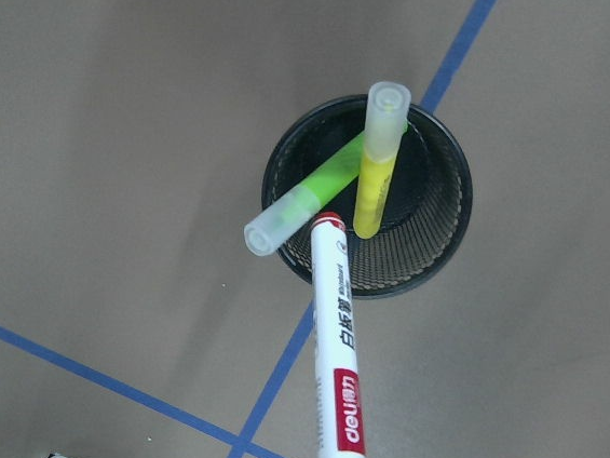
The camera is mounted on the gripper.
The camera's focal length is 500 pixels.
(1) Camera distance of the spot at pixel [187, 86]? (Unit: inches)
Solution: 12.1 inches
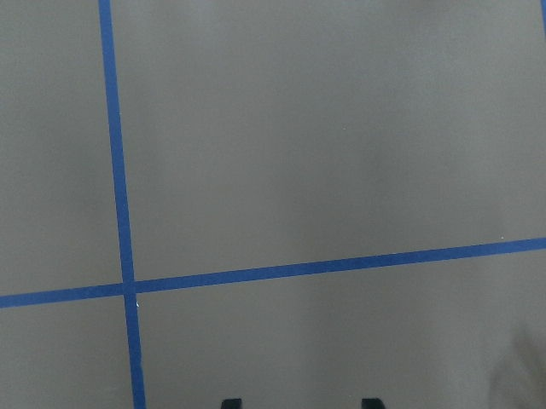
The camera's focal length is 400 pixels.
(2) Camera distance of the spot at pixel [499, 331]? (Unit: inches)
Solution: 13.7 inches
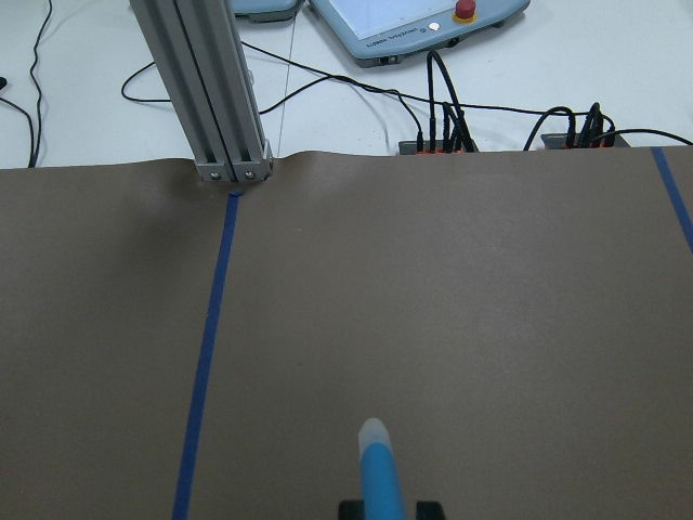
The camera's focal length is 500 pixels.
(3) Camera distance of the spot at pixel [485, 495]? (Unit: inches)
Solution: 12.8 inches
